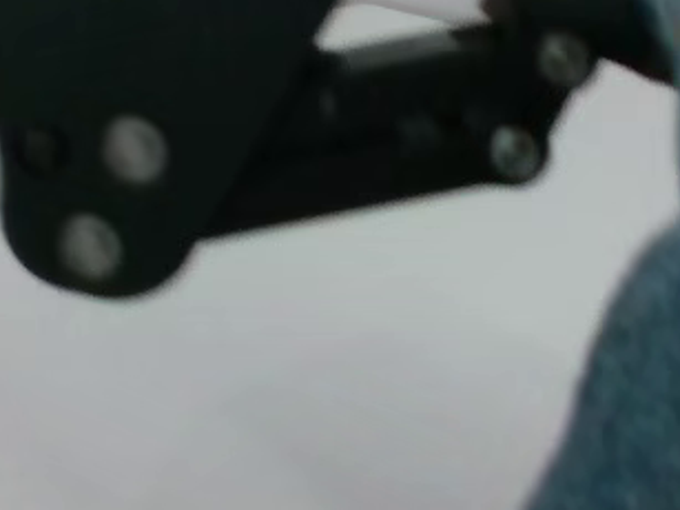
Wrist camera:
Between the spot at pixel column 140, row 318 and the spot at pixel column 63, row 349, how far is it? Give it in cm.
3.4 centimeters
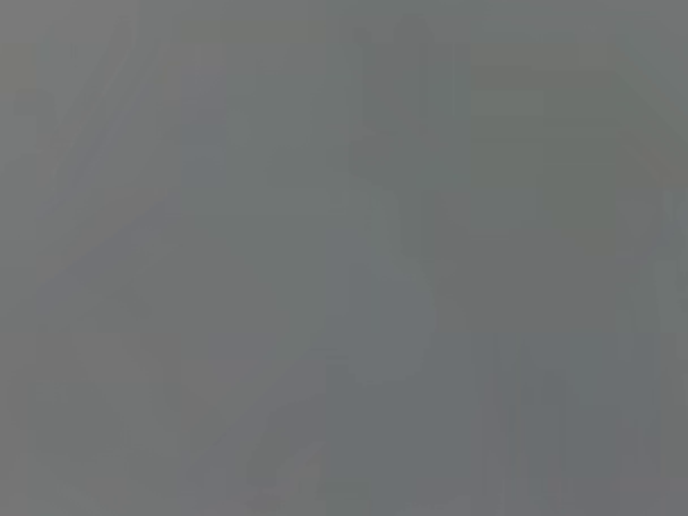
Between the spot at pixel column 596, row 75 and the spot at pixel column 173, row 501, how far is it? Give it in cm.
30.5 centimeters
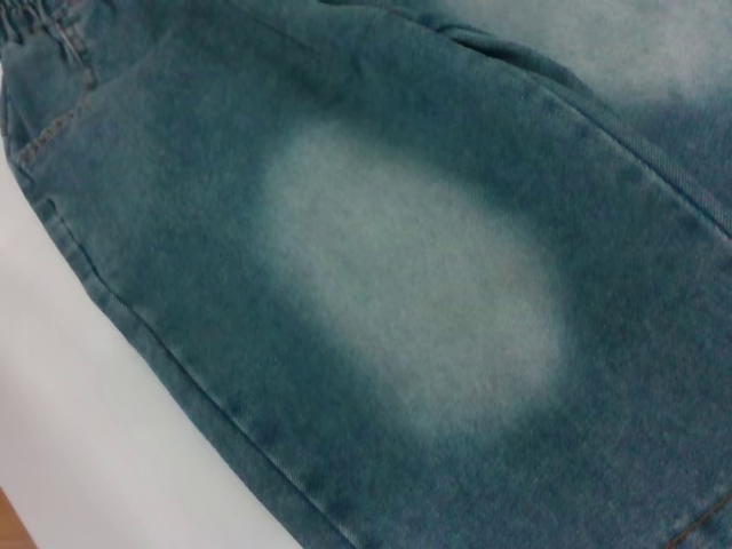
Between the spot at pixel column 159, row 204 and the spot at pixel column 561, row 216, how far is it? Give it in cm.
20.7 centimeters
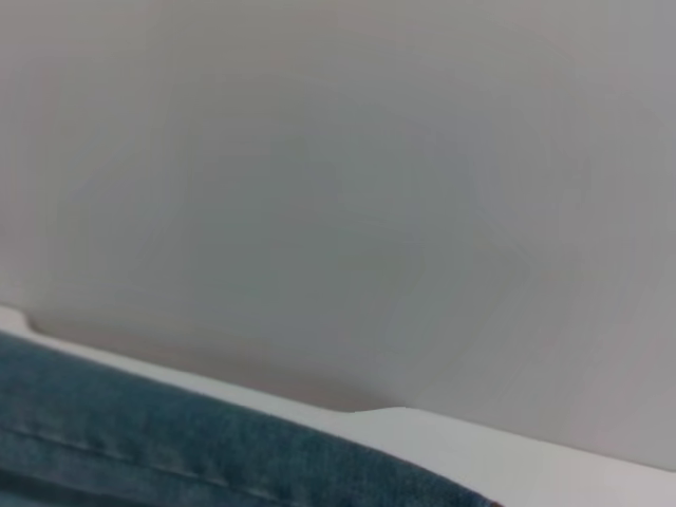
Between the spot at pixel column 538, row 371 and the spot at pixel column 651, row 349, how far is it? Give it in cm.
6.8 centimeters
